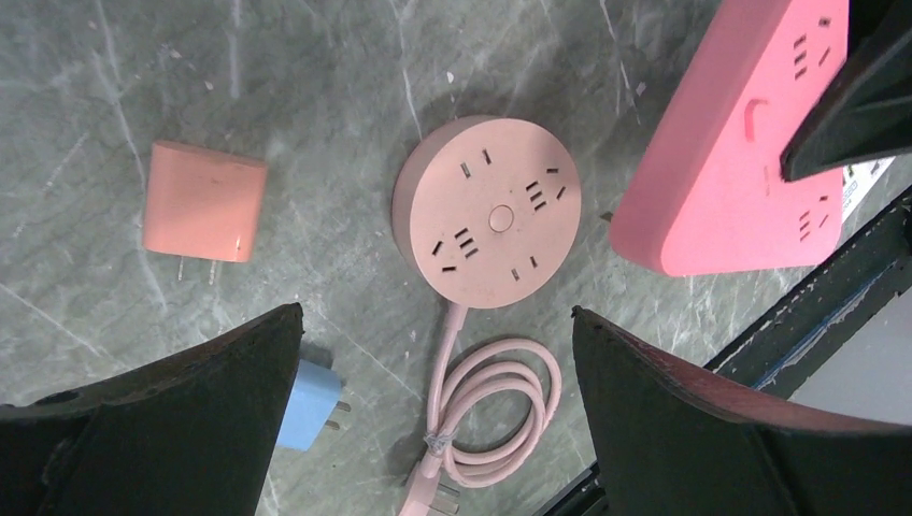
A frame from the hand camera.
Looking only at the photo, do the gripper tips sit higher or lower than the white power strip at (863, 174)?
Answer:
In the photo, the gripper tips appear lower than the white power strip at (863, 174).
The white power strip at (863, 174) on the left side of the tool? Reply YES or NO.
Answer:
NO.
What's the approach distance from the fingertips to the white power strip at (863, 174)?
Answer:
Around 20.0 cm to go.
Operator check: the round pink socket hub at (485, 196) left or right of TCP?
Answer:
Pretty sure it's right.
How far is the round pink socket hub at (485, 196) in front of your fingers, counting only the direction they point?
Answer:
9.1 cm more.
